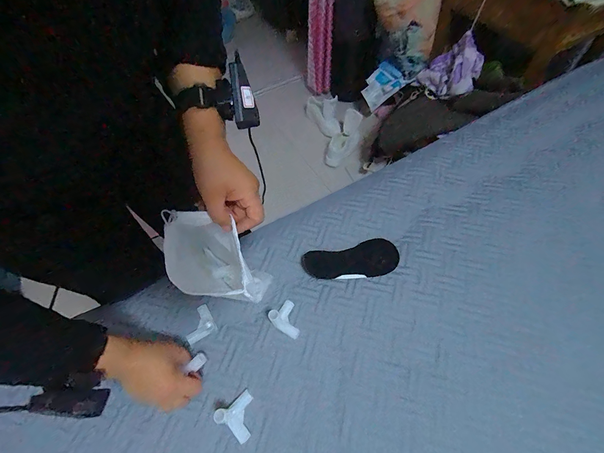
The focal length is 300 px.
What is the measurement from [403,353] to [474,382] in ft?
0.388

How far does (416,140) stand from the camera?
1.386 meters

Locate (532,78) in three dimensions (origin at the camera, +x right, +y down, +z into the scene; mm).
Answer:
(781, -501, 1001)

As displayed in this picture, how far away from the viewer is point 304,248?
0.630 meters

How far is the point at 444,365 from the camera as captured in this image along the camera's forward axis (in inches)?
19.87

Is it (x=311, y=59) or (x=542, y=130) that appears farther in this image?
(x=311, y=59)

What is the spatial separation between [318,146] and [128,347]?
4.415 feet

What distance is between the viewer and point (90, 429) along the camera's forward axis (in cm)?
47.0

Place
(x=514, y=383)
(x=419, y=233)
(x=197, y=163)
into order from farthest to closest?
(x=419, y=233)
(x=514, y=383)
(x=197, y=163)

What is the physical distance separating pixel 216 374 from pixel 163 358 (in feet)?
0.377

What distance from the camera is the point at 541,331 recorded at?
1.712 feet

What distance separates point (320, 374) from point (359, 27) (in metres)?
1.590

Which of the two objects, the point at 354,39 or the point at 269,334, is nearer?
the point at 269,334

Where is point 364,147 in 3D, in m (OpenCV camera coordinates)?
(0.307, -0.388, 1.452)

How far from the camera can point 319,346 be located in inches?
20.86

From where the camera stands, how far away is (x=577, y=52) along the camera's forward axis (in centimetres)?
98.6

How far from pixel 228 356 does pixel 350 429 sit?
0.234 metres

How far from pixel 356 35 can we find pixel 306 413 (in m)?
1.646

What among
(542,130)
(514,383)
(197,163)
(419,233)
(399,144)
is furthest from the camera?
(399,144)

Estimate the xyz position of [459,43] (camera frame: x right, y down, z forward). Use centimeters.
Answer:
(61.0, -71.0, 114.3)

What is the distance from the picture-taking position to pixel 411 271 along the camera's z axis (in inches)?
23.50

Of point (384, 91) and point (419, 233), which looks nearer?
point (419, 233)

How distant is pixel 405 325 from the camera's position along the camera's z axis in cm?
54.4
